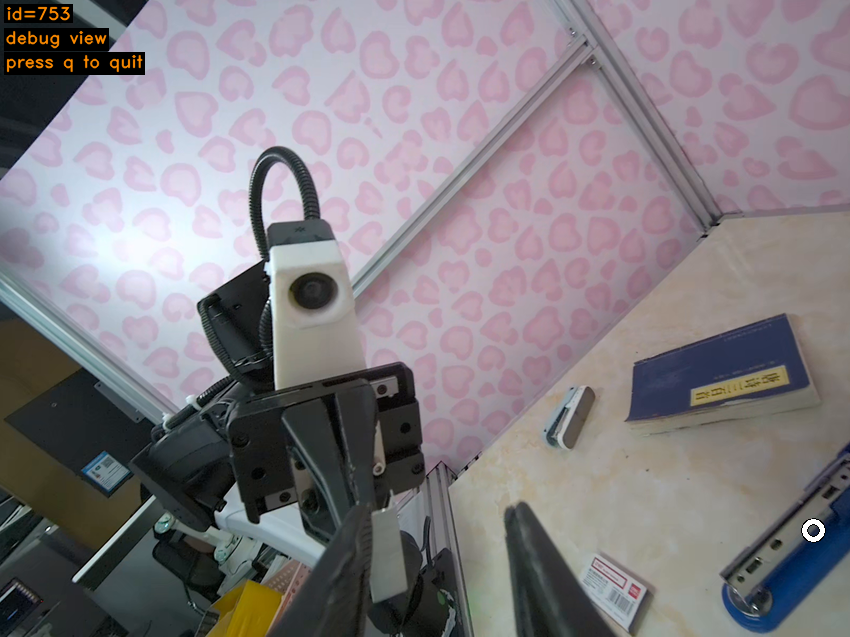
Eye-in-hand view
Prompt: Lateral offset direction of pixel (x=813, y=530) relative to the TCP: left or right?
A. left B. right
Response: B

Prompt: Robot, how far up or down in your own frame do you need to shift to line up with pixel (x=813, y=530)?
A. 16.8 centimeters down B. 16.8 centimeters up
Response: A

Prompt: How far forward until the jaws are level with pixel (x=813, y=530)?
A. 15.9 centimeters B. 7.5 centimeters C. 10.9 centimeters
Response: C

